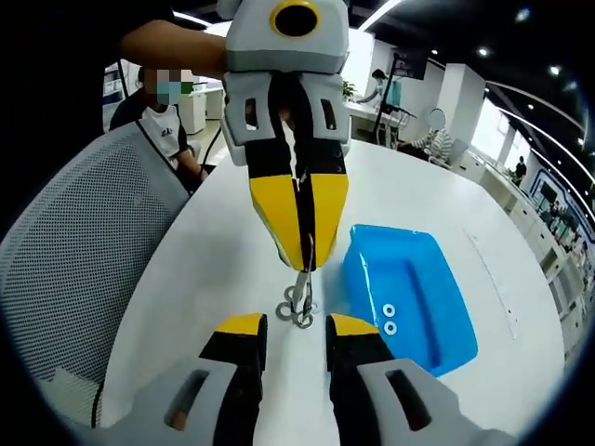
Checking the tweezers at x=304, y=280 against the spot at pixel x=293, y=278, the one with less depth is the tweezers at x=304, y=280.
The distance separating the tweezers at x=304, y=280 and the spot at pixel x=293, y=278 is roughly 0.111 metres.
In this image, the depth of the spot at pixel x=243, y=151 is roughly 0.094 metres.
